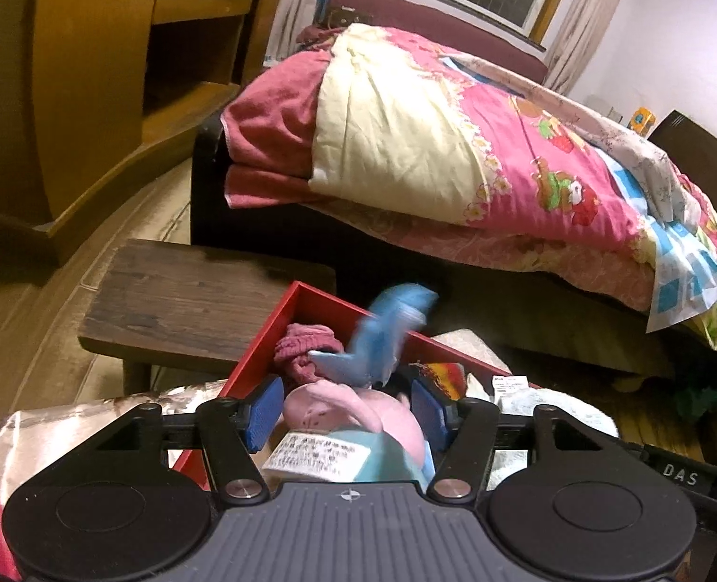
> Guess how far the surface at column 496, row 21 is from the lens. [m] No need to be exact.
Its depth is about 1.98 m.
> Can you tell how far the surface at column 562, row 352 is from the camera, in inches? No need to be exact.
Around 23 in.
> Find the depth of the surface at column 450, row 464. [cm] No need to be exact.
Approximately 7 cm.
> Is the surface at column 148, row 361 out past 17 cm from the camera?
yes
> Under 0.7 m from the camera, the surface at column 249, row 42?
no
